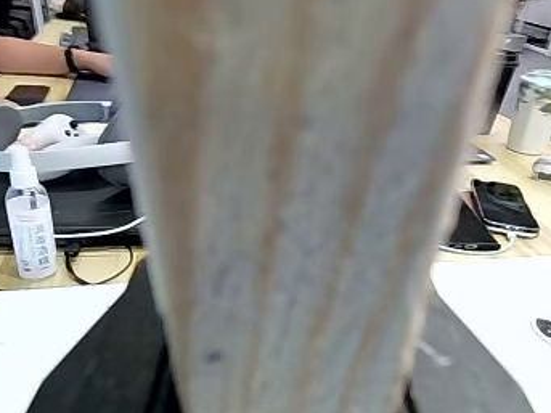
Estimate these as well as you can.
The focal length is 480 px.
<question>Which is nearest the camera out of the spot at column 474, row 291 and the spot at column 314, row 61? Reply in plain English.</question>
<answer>Looking at the spot at column 474, row 291 and the spot at column 314, row 61, the camera sits closer to the spot at column 314, row 61.</answer>
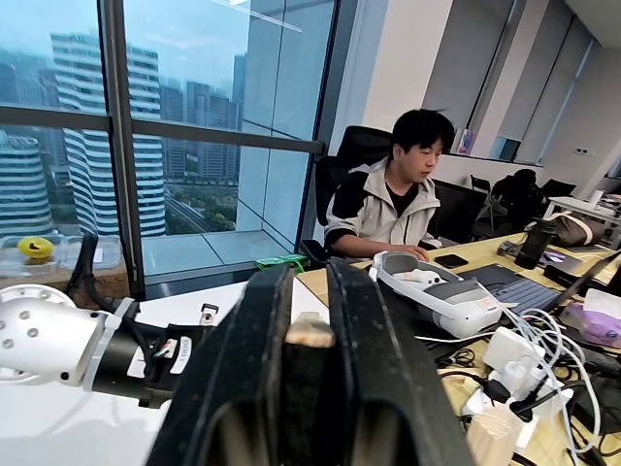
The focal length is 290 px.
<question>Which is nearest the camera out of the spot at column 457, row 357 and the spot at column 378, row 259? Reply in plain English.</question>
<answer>Looking at the spot at column 457, row 357 and the spot at column 378, row 259, the camera sits closer to the spot at column 457, row 357.</answer>
